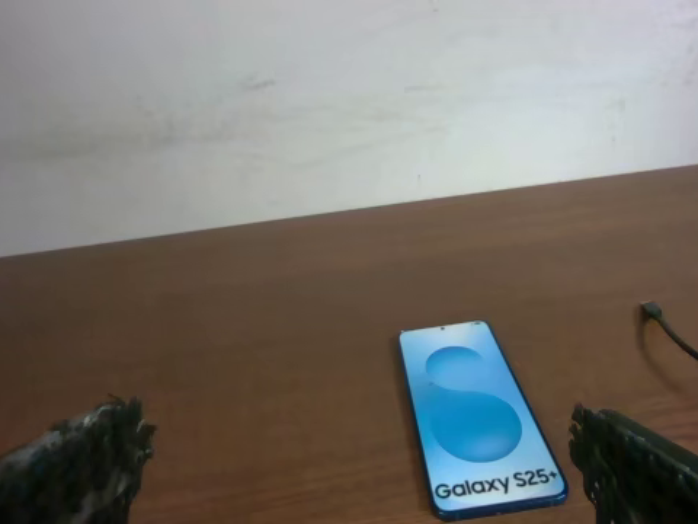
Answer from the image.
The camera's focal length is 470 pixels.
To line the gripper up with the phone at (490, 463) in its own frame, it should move 2.8 inches right and 6.1 inches down.
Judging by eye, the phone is 10.8 inches from the camera.
